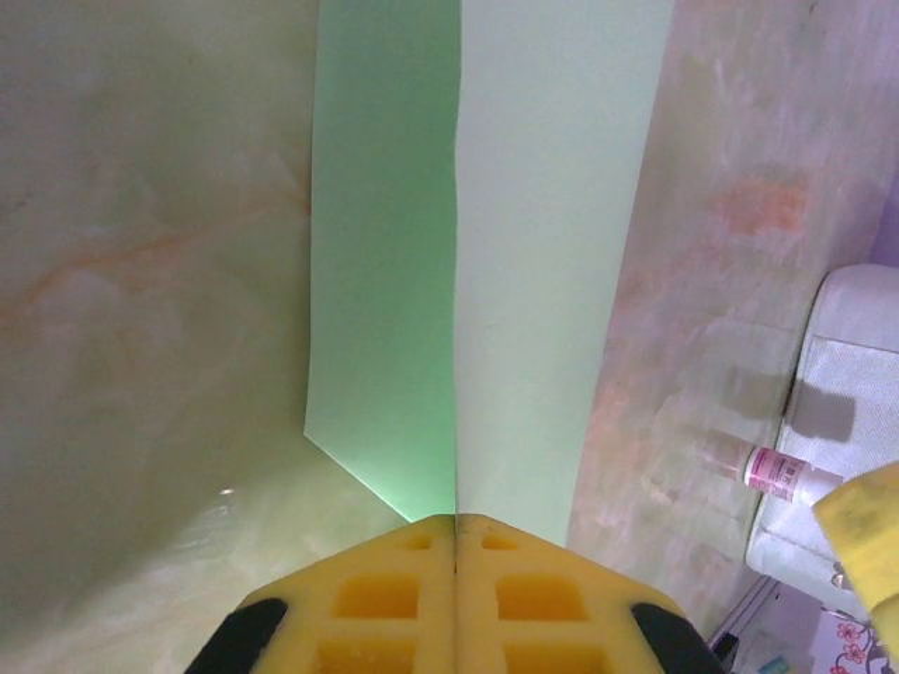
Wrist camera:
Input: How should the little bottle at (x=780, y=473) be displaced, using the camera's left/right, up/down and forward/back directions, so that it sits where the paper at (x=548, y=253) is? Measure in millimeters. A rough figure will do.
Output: left: 188, then up: 110, then back: 210
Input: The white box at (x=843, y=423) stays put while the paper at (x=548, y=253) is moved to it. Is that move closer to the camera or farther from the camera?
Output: farther
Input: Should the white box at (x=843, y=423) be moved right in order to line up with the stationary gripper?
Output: no
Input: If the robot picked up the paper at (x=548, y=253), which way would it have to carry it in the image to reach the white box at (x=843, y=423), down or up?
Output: down
